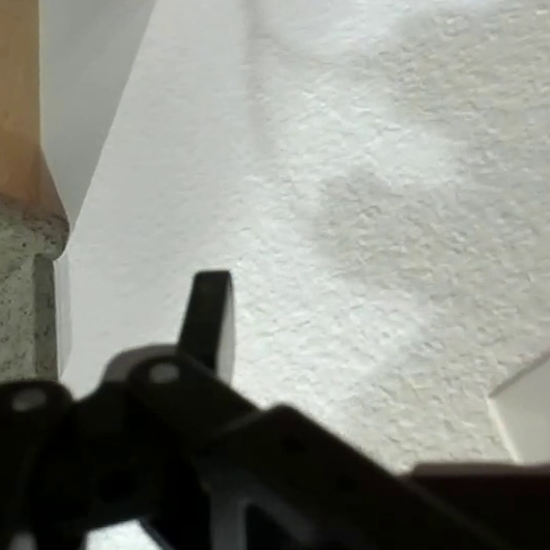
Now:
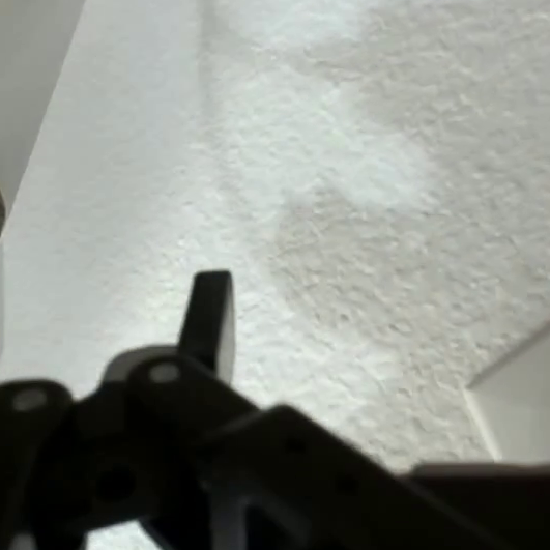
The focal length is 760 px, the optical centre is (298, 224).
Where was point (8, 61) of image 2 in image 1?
[69, 86]
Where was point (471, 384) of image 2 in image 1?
[493, 394]
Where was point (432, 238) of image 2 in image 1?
[461, 270]
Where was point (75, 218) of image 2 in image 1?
[138, 235]
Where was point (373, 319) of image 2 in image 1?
[411, 337]
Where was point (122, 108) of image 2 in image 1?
[182, 138]
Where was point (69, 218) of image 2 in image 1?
[133, 235]
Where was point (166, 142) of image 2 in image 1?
[224, 173]
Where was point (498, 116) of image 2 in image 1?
[520, 172]
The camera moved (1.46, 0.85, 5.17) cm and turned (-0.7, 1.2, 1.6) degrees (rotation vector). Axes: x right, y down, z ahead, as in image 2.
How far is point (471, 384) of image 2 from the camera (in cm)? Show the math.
Match in image 1: (493, 394)
Lens distortion: small
With the camera's turn undone = (493, 394) rotated by (0.7, -1.2, -1.6) degrees = (480, 378)
Shift in x = 480 - 471 = 9 px, too small to triangulate
Estimated depth ≈ 21.1 cm
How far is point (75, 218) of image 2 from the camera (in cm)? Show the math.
Match in image 1: (138, 235)
Lens distortion: small
With the camera's turn undone = (138, 235) rotated by (0.7, -1.2, -1.6) degrees = (122, 230)
Shift in x = 122 - 75 = 47 px
Pixels from centre = 122 - 298 = -176 px
Depth = (focal length × move right - pixels from centre × move ahead) / shift = (760 × 1.46 - (-176) × 5.17) / 47 = (1109.6 - (-909.92)) / 47 = 2019.52 / 47 = 43.0 cm
